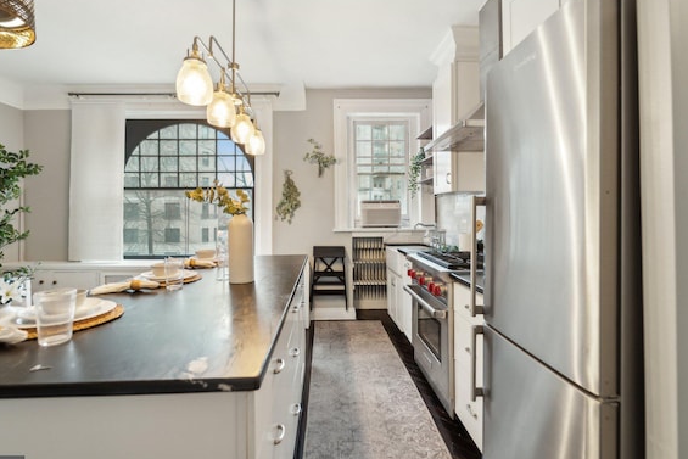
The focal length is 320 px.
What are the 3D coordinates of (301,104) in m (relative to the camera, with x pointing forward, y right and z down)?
(3.76, -0.51, -1.49)

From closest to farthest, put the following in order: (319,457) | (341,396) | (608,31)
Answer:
(608,31) → (319,457) → (341,396)

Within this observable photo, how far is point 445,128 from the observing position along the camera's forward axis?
9.31 feet

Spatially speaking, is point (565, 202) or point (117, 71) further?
point (117, 71)

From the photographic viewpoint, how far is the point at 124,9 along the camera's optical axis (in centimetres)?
225

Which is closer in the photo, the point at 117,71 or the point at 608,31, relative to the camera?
the point at 608,31

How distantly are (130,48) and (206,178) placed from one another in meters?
1.49

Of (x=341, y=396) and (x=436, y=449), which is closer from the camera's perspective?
(x=436, y=449)

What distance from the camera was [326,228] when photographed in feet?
12.6

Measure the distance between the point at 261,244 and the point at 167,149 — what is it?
5.55 feet

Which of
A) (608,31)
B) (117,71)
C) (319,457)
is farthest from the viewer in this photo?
(117,71)

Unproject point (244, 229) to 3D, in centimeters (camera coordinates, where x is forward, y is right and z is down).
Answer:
(151, -48, 0)

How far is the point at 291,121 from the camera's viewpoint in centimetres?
379

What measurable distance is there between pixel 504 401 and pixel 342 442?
0.98 metres

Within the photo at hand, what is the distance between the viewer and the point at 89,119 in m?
3.59

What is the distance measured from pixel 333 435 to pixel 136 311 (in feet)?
4.16

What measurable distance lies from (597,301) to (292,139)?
11.4ft

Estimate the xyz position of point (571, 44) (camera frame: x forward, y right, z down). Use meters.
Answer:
(0.83, 0.57, -0.47)

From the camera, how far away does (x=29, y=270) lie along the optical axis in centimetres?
331

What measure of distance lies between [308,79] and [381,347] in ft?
9.50

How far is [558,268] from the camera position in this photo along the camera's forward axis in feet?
2.86

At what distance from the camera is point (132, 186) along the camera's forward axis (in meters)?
3.82

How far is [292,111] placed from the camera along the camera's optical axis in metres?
3.78
